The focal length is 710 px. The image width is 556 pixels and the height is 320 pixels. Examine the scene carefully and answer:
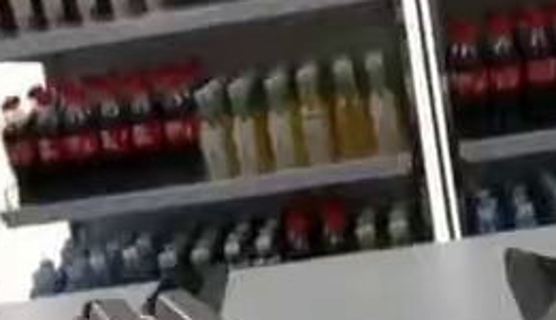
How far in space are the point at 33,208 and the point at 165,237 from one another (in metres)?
0.30

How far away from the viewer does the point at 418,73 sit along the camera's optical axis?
50.99 inches

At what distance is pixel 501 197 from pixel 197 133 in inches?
26.70

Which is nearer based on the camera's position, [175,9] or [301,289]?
[301,289]

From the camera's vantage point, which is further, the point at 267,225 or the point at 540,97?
the point at 267,225

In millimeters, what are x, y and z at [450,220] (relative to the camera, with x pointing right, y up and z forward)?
(336, -117, 1349)

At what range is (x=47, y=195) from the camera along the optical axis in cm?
160.0

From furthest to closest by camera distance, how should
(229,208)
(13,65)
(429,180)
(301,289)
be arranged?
1. (13,65)
2. (229,208)
3. (429,180)
4. (301,289)

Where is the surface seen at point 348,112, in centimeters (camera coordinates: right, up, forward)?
(14.7, 9.9, 145.0)

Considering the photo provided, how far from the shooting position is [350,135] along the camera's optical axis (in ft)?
4.79

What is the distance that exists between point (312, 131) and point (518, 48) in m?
0.46

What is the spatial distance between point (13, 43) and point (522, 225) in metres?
1.13

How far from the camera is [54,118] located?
1571 millimetres

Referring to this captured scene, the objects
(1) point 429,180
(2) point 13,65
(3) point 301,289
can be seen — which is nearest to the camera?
(3) point 301,289

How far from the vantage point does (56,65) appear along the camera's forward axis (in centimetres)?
188.4

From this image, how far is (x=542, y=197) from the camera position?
56.77 inches

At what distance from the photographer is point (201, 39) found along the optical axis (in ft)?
5.91

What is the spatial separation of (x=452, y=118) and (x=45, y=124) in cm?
86.7

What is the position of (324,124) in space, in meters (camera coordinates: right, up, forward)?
(0.100, 0.073, 1.458)

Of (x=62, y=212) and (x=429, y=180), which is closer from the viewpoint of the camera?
(x=429, y=180)

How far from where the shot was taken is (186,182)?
1511mm

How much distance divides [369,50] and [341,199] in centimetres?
39.7

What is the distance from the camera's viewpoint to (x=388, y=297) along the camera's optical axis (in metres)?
0.59
